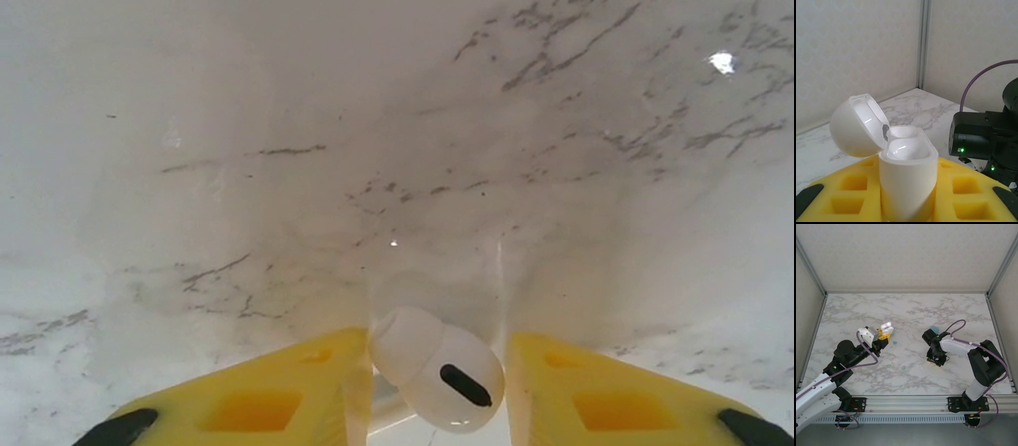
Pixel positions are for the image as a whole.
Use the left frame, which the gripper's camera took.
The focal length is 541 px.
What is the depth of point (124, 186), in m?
0.082
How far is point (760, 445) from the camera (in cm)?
5.7
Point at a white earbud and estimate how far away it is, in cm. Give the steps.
Position in the image: (440, 371)
Edges: (388, 315), (491, 418)
Size in pixels = sqrt((491 - 388)^2 + (418 - 315)^2) = 146 px
Actual size: about 2.4 cm
Distance from the camera = focal length * actual size / size in pixels = 541 * 2.4 / 146 = 8.9 cm
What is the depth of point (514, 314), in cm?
9.3
